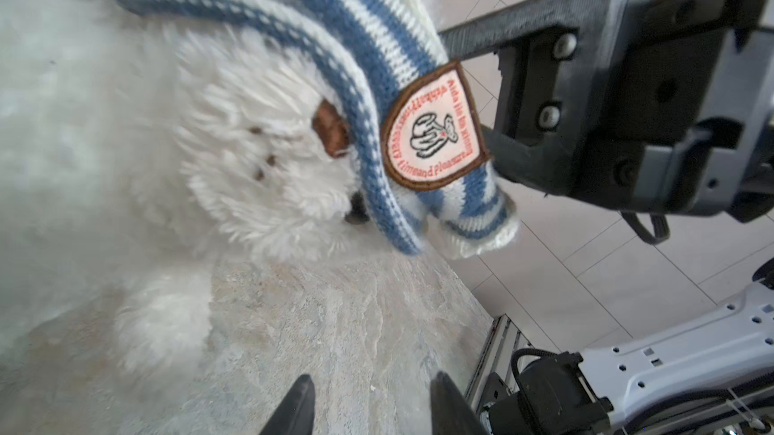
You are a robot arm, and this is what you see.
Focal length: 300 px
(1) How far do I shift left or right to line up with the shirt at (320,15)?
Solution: 1.2 cm to the left
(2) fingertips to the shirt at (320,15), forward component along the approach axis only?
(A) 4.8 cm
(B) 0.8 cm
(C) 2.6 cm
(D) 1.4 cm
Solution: C
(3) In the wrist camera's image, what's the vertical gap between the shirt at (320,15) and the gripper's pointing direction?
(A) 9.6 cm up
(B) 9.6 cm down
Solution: A
